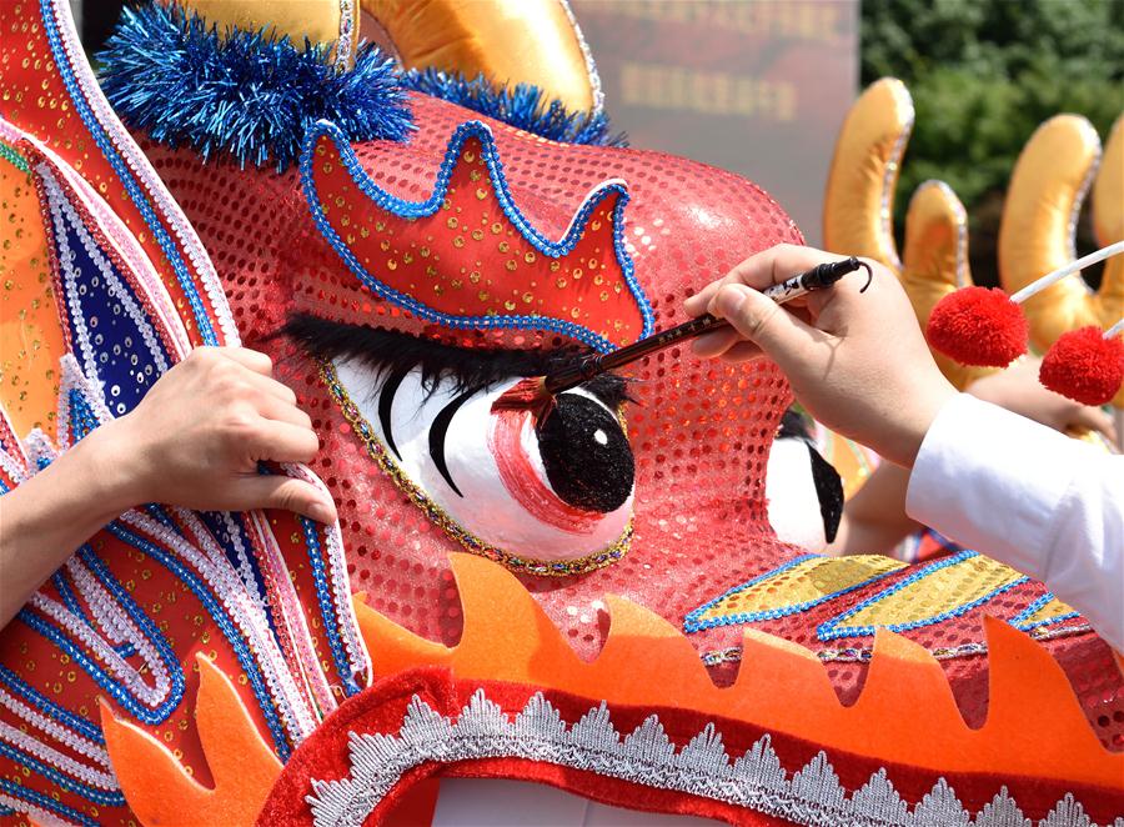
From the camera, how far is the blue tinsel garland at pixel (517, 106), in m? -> It's about 1.70 m away.
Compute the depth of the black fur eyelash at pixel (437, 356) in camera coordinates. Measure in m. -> 1.49 m.
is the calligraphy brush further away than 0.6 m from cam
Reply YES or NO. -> YES
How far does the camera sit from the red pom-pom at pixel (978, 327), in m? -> I'd say 1.34 m.
